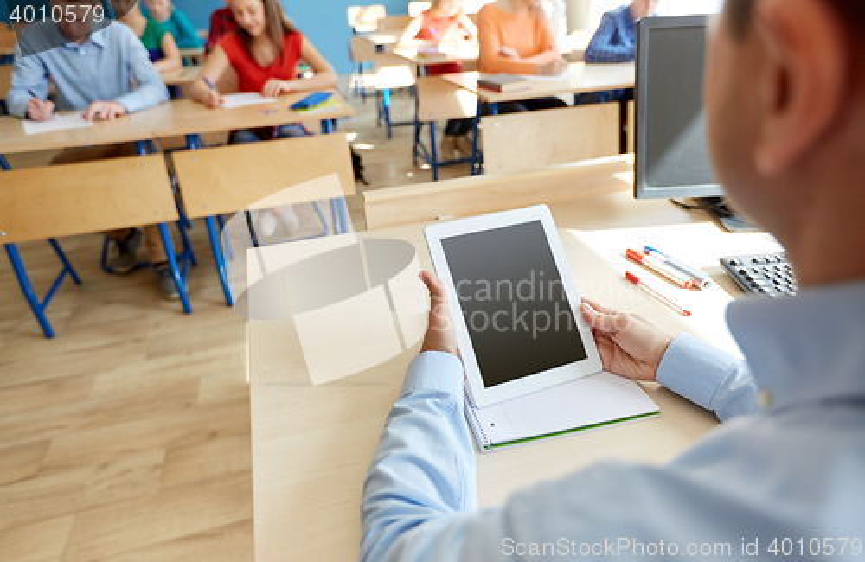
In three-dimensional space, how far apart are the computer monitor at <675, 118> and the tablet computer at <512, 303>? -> 1.7 ft
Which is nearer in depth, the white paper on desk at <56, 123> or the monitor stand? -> the monitor stand
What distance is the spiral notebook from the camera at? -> 2.6 ft
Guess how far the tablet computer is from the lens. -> 2.8 ft
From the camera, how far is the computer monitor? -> 3.8 ft
